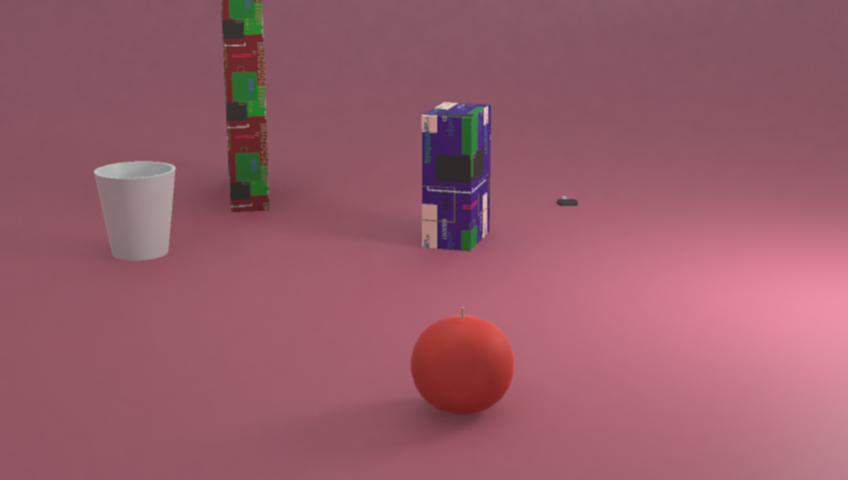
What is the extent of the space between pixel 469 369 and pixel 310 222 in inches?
26.27

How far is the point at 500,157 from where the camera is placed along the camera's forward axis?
2005mm

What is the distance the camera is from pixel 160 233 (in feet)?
4.78

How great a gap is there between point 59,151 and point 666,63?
1.58 metres

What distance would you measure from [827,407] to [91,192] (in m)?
1.11

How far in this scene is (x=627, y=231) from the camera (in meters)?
1.57

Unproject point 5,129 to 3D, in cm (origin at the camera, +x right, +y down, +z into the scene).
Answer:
(-74.1, -19.6, 224.7)

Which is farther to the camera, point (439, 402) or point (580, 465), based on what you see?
point (439, 402)

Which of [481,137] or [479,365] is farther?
[481,137]

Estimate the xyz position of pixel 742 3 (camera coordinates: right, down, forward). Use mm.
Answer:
(1163, -864, 4639)

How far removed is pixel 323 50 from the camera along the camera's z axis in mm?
3327

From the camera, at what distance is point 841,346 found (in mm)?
1178

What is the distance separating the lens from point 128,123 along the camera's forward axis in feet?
7.55

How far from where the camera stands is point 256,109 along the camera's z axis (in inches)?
64.54

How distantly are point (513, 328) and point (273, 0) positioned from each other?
148.51 inches

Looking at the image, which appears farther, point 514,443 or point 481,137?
point 481,137

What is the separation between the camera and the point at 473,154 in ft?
4.81
